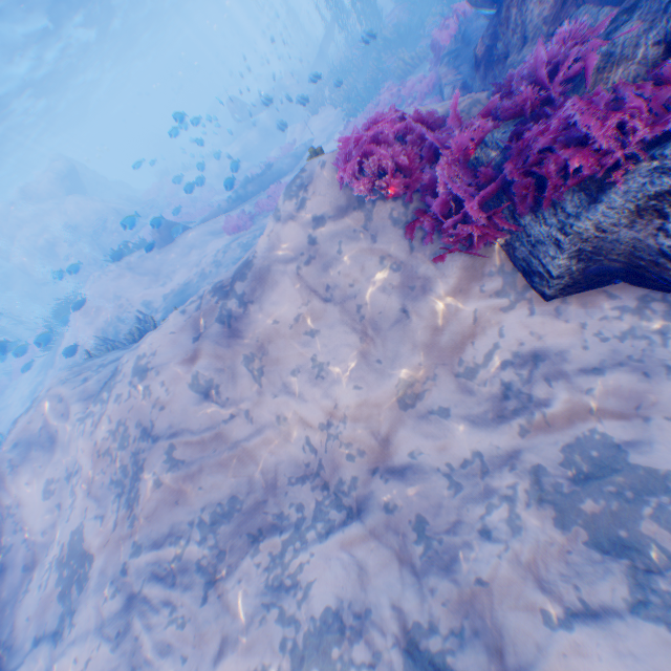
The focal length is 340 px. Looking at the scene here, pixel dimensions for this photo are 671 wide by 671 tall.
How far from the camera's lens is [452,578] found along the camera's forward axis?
3.37 meters

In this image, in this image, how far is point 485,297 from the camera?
4.34 metres

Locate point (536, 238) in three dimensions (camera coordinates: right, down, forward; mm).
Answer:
(2322, -1122, 3881)

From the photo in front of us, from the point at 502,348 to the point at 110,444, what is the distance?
6.38 m

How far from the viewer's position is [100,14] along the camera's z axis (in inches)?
1014

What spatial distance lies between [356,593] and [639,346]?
4059 millimetres

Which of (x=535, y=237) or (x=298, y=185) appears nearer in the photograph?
(x=535, y=237)

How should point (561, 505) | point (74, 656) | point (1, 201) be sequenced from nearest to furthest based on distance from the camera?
point (561, 505)
point (74, 656)
point (1, 201)

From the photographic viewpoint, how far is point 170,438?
516 centimetres

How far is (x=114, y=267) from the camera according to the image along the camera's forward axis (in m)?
15.6

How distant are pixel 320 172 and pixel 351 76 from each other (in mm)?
17983

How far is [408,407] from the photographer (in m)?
4.36

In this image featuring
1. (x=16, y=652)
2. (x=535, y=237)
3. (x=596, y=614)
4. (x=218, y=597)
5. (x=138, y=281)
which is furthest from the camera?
(x=138, y=281)

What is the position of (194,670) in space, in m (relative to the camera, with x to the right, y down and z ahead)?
(-1.60, 3.80, 3.81)

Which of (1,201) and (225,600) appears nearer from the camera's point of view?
(225,600)

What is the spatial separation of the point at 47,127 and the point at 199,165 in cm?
3748

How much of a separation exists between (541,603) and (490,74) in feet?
27.8

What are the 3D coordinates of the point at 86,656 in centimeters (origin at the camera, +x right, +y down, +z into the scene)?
(-333, 430, 449)

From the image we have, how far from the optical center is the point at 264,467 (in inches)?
190

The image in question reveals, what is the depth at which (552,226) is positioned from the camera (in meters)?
3.68

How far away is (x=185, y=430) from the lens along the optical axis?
5.16m

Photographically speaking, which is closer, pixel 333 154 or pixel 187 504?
pixel 187 504

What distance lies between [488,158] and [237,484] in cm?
549
